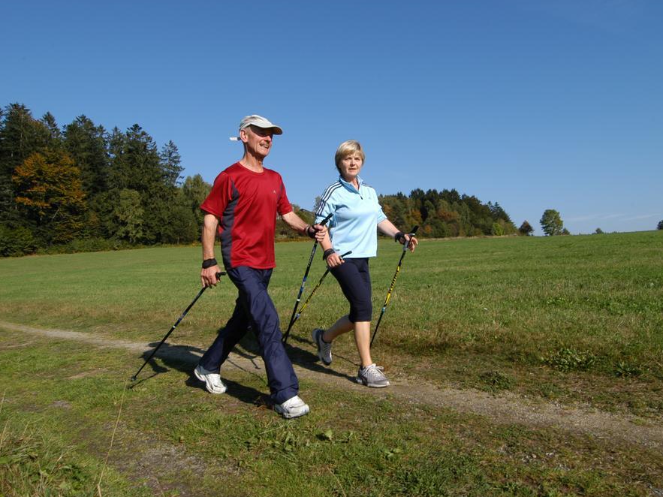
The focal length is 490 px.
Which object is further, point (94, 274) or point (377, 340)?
point (94, 274)

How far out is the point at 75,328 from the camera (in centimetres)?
1065

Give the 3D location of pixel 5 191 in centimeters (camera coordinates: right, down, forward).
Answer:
(-4668, -821, 7053)

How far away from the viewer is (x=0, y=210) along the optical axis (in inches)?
2754

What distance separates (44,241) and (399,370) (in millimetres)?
74971

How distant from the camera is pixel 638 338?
5917mm

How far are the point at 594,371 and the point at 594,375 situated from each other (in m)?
0.09

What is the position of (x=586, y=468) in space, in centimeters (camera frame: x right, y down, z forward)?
(170, 146, 322)

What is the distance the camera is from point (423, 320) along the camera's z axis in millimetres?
8197

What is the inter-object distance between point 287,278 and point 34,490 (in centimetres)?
1797

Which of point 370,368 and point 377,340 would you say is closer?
point 370,368

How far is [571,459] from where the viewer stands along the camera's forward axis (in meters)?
3.36

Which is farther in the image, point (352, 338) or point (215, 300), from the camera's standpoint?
point (215, 300)

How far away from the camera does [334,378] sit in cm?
591

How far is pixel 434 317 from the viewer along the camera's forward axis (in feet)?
27.8

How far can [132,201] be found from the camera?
3140 inches

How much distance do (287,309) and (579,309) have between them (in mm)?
6044

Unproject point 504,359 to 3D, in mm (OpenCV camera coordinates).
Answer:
(2158, 1385, 6072)

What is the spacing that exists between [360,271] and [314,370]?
1.57m

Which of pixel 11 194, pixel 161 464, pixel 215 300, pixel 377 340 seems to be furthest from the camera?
pixel 11 194

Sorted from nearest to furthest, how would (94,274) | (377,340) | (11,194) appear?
(377,340) → (94,274) → (11,194)

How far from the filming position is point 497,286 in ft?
40.8

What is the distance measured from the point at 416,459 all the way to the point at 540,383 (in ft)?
7.66
